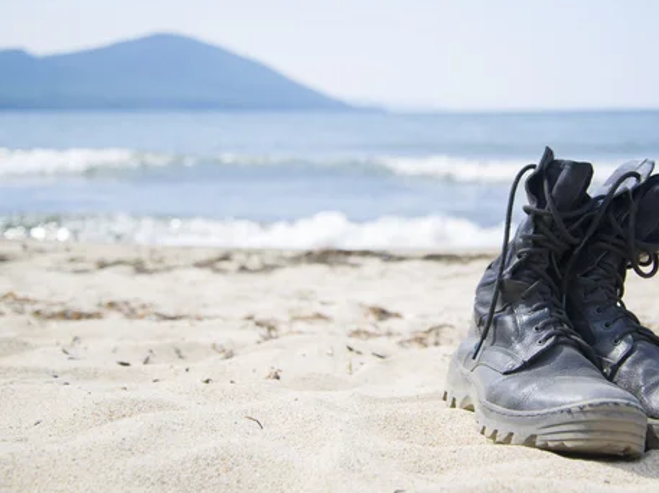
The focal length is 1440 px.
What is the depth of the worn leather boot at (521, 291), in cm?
131.2
